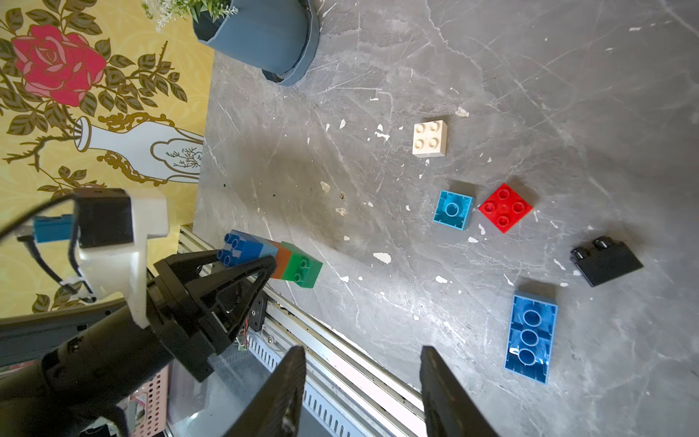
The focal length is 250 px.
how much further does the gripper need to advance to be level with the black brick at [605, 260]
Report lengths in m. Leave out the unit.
0.087
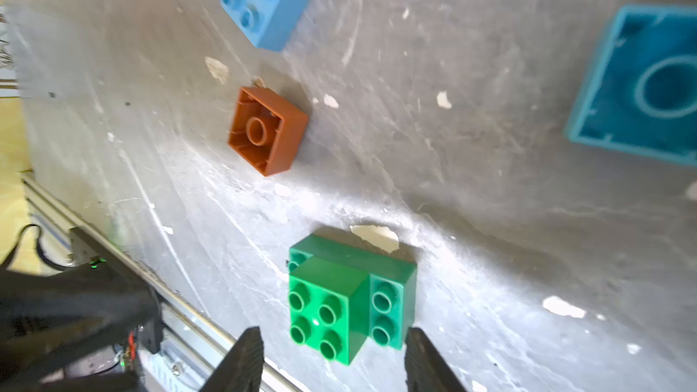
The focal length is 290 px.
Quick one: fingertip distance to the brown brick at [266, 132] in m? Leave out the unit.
0.092
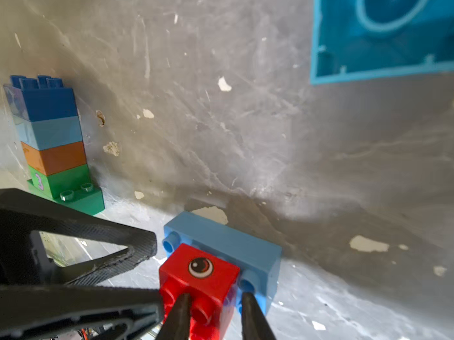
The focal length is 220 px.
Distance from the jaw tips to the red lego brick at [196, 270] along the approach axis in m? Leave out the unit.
0.005
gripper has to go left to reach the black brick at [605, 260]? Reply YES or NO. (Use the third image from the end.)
NO
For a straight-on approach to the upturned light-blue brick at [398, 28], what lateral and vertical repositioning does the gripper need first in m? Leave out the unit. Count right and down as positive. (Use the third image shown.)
0.042, -0.094
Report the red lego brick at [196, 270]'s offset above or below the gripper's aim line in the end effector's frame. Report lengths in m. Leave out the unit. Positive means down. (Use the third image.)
-0.013
